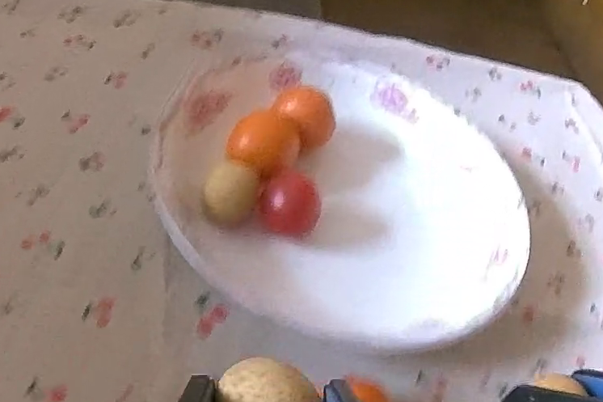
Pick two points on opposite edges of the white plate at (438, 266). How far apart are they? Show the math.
Real size ≈ 18.1 cm
Edge pixels: (161, 123), (523, 278)
Apparent size = √((523 − 161)² + (278 − 123)²) = 394 px
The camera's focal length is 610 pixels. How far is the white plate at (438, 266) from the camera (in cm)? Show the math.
Distance from the camera = focal length × real size / apparent size = 610 × 18.1 / 394 = 28.0 cm
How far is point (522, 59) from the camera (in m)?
1.037
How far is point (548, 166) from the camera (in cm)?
37.5
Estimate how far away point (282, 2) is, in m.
0.433
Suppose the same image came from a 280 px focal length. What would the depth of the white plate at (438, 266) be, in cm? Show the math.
Distance from the camera = focal length × real size / apparent size = 280 × 18.1 / 394 = 12.9 cm
